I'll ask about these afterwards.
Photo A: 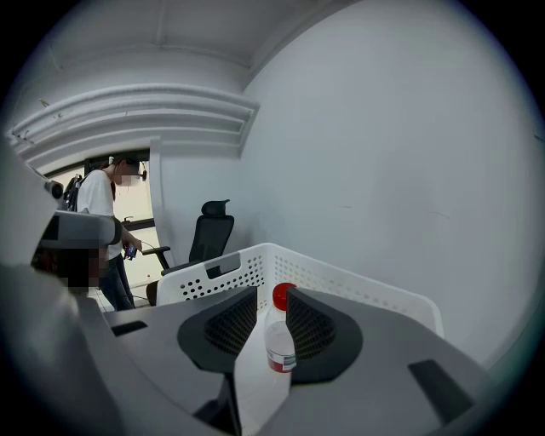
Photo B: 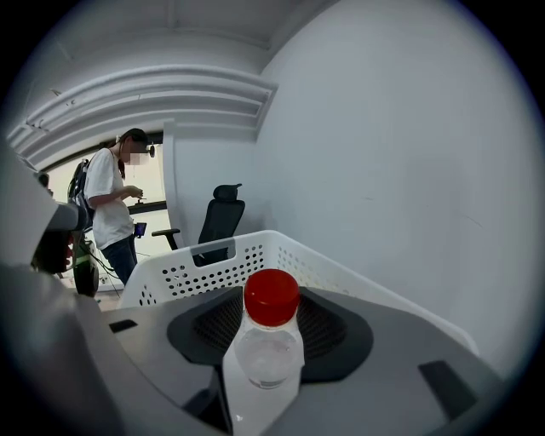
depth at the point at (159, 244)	140cm
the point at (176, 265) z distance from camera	18cm
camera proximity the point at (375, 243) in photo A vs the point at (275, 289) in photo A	the point at (275, 289) in photo A
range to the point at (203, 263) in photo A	24cm
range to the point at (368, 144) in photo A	48cm
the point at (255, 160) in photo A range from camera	124cm
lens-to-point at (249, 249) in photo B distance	25cm
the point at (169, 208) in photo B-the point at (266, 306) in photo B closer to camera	the point at (266, 306) in photo B
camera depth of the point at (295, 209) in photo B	100cm
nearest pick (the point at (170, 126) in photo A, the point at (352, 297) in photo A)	the point at (352, 297) in photo A
